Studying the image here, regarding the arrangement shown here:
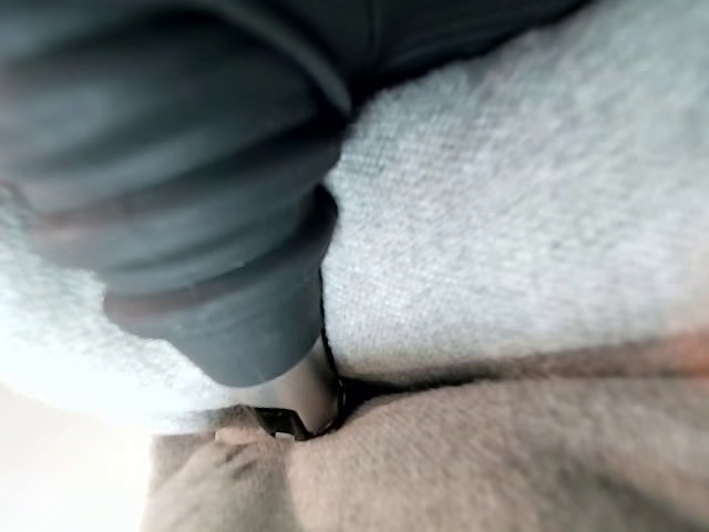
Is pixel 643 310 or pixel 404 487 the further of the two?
pixel 404 487

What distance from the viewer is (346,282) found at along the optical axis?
2.64 inches

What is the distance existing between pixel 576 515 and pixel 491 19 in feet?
0.213

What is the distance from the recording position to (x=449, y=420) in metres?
0.066

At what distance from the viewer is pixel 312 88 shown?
1.47 inches

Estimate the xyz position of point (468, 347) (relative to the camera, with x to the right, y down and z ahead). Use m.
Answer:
(0.023, 0.013, 0.064)

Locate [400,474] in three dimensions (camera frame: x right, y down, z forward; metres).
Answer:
(0.011, 0.039, 0.067)

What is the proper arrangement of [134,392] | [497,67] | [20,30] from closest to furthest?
[20,30] < [497,67] < [134,392]

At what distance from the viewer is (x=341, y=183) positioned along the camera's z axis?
0.203ft

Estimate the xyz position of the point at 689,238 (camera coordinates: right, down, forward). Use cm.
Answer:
(3.9, -0.5, 3.8)

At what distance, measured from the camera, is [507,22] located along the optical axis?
1.87 inches

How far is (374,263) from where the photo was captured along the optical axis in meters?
0.061

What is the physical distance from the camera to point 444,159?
4.9 centimetres

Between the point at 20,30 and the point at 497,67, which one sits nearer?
the point at 20,30

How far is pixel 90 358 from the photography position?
6.1cm

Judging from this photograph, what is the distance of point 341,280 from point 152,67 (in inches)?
1.80

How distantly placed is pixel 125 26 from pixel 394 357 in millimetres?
66

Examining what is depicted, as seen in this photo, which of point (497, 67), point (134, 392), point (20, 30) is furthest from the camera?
point (134, 392)

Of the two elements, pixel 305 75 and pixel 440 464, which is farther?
pixel 440 464

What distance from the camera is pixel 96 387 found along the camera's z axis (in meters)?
0.065

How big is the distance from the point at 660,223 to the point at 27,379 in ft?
0.339

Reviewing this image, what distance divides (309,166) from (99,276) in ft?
0.118

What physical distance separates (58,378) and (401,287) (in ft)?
0.220
